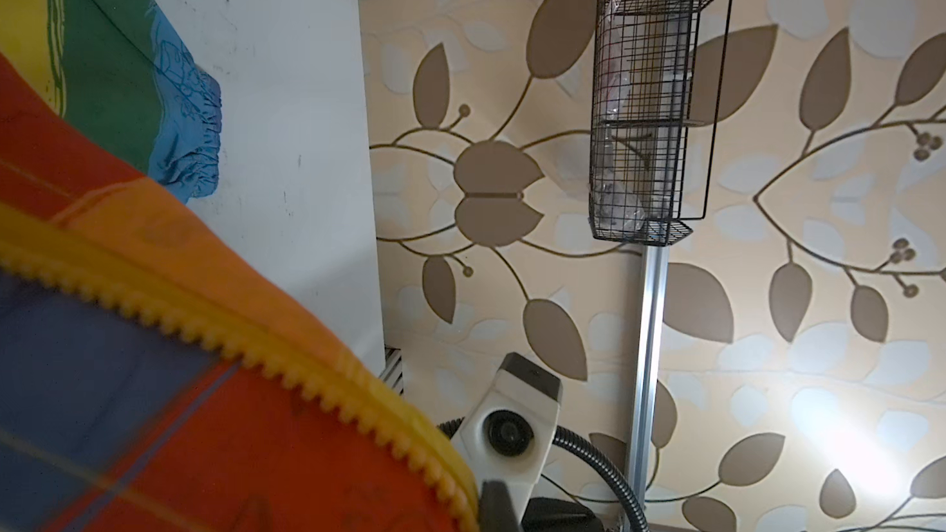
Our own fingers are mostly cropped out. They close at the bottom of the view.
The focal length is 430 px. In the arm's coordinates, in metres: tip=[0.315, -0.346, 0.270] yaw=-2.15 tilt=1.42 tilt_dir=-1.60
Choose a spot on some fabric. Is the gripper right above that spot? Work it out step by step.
Fabric: pixel (78, 27)
Going straight down, the gripper lands: left of the picture
Gap right in the picture ≈ 0.091 m
Gap up in the picture ≈ 0.184 m
Picture right, in the arm's axes = (cos(yaw), sin(yaw)) = (cos(-2.15), sin(-2.15)) = (-0.547, -0.837)
Picture up, in the arm's axes = (-sin(yaw), cos(yaw)) = (0.837, -0.547)
Move = gap right * picture right + gap up * picture up = 0.091 * (-0.547, -0.837) + 0.184 * (0.837, -0.547) = (0.104, -0.177) m
New position = tip + move = (0.315, -0.346) + (0.104, -0.177) = (0.419, -0.523) m
Length of the move = sqrt(0.104^2 + (-0.177)^2) = 0.205 m
Lined up (within 0.02 m)? 0.205 >= 0.02, so no
